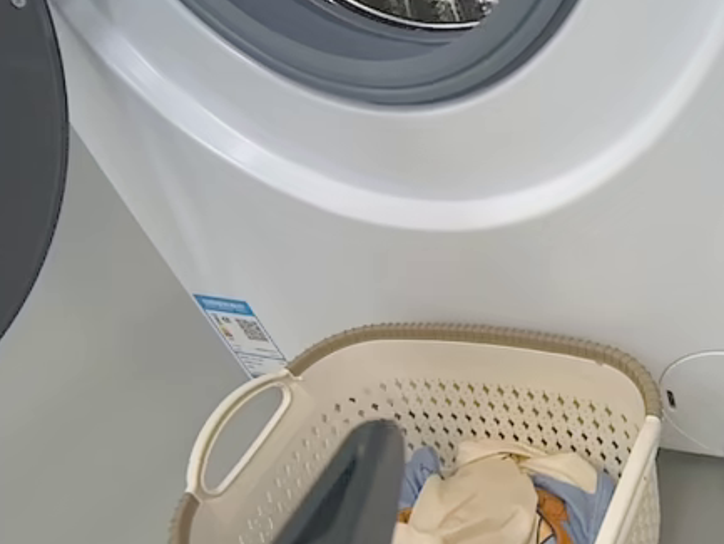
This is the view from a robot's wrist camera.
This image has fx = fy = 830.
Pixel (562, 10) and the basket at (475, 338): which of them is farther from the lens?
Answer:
basket at (475, 338)
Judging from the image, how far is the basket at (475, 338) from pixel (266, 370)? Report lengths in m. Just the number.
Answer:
0.268
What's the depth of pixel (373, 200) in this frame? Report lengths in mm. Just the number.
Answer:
534
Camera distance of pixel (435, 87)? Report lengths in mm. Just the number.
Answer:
454
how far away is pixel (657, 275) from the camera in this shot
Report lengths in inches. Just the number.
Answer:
16.9
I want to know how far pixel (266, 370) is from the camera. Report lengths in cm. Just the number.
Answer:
75.2
